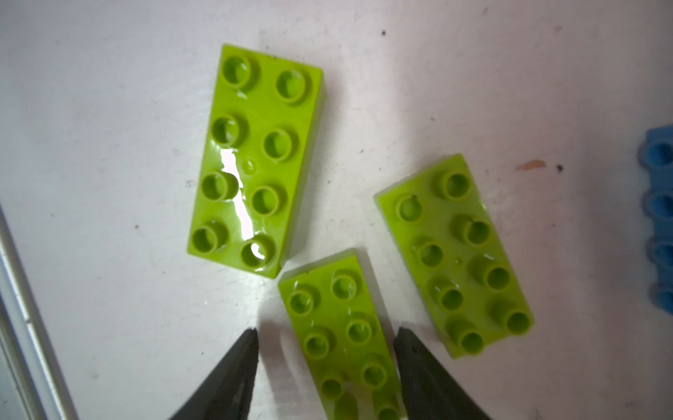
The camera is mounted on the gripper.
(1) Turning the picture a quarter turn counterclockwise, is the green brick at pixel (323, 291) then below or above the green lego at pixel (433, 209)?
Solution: below
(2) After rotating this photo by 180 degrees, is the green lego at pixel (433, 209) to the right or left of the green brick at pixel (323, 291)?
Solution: left
